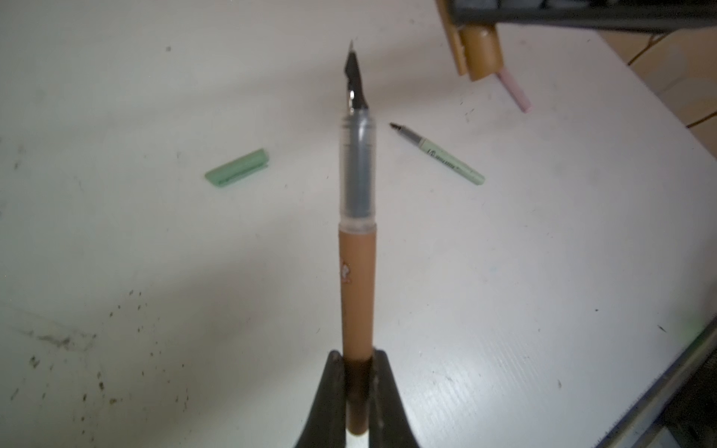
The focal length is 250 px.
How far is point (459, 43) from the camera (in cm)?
9.9
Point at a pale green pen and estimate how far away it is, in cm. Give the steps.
Pixel: (446, 159)
Opposite edges: (391, 123), (483, 183)
Apparent size = √((483 − 391)² + (183 − 123)²) = 110 px
Physical size ≈ 12.4 cm
Distance = focal length × physical size / apparent size = 250 × 12.4 / 110 = 28.2 cm
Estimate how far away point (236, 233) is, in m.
0.23
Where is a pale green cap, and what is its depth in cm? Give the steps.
Pixel: (237, 167)
Opposite edges: (209, 181), (268, 156)
Apparent size = √((268 − 209)² + (181 − 156)²) = 64 px
Physical size ≈ 5.8 cm
Distance = focal length × physical size / apparent size = 250 × 5.8 / 64 = 22.7 cm
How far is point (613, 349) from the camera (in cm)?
24.7
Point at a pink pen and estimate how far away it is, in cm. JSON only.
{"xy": [514, 87], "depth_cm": 34.6}
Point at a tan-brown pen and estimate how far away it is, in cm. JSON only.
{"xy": [357, 271], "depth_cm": 7.4}
